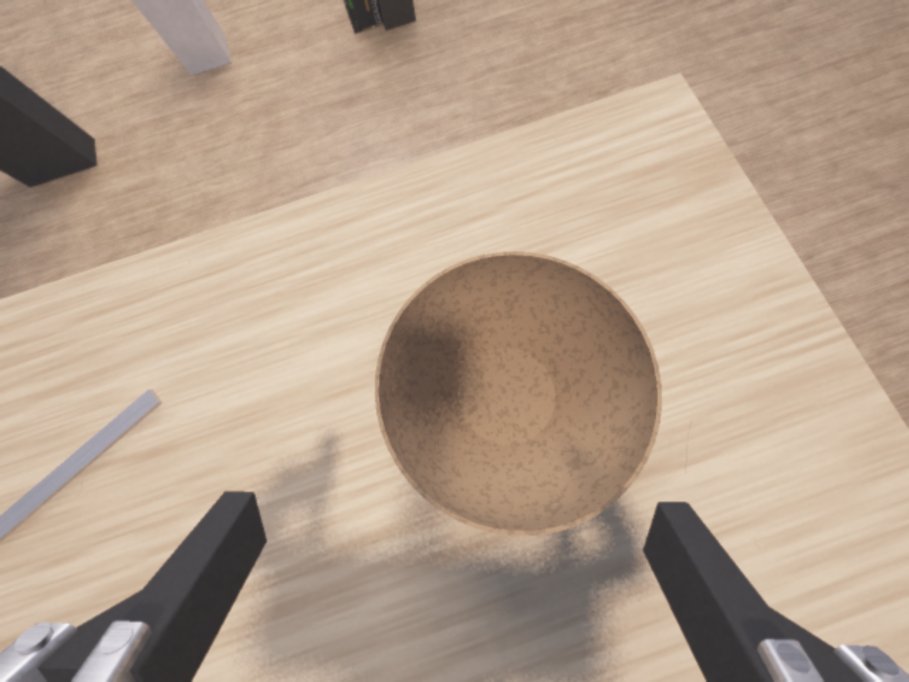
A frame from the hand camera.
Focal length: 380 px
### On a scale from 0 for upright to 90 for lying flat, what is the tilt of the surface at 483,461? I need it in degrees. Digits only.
42

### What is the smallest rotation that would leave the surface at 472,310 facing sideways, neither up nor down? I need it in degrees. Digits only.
35

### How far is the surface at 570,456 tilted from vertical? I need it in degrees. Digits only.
37

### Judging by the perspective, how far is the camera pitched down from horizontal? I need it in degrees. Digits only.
75

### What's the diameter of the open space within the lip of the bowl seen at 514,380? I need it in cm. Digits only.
11.3

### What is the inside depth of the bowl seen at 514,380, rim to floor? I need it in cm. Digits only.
5.2

